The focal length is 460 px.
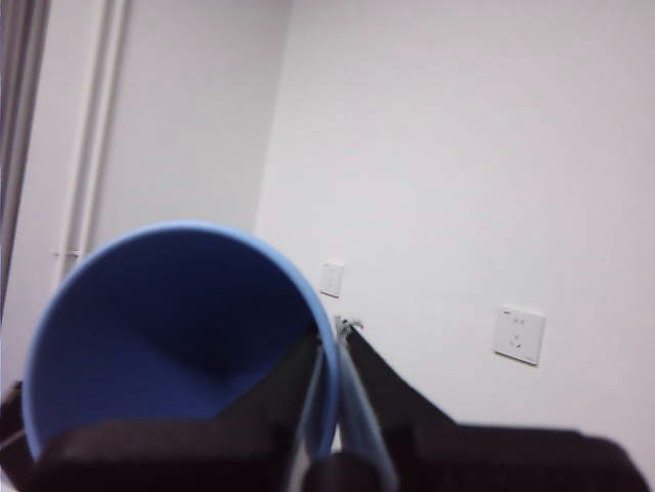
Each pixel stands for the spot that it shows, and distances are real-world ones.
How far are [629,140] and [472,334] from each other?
450 mm

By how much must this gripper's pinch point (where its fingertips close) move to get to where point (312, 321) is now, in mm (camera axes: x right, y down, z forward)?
(-9, -1, 47)

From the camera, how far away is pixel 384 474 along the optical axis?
7.2cm

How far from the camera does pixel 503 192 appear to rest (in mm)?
935

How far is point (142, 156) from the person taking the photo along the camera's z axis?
1166 mm

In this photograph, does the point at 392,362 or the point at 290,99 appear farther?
the point at 290,99

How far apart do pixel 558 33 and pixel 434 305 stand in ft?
1.954

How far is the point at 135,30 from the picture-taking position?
1.131m

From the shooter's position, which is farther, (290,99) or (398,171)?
(290,99)

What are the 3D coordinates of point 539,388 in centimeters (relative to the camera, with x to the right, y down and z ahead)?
(36.9, 26.1, 83.9)

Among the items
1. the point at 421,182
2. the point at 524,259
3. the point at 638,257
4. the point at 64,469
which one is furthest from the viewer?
the point at 421,182

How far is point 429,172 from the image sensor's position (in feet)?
3.467

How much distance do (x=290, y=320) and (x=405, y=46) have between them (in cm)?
111.5

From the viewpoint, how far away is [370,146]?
1180mm

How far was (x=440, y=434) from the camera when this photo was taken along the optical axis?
0.057 m

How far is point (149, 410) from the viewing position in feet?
0.504

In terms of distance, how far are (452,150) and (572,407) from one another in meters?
0.558

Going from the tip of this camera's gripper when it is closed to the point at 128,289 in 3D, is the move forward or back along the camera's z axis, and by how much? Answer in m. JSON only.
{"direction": "forward", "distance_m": 0.026}

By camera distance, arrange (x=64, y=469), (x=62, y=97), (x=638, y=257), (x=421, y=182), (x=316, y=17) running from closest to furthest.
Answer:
(x=64, y=469)
(x=638, y=257)
(x=421, y=182)
(x=62, y=97)
(x=316, y=17)

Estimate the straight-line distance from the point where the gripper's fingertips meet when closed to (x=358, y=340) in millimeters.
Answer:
9

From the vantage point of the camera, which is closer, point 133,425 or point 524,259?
point 133,425

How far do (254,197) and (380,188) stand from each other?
43.7 cm

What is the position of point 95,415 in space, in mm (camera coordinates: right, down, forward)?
(-71, 51, 137)

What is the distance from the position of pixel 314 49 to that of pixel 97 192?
2.384 feet

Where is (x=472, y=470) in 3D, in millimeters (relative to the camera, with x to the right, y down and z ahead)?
(16, 26, 53)

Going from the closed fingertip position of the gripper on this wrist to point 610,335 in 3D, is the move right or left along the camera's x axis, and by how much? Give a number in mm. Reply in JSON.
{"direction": "right", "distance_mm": 454}

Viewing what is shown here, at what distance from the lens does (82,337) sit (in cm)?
13.9
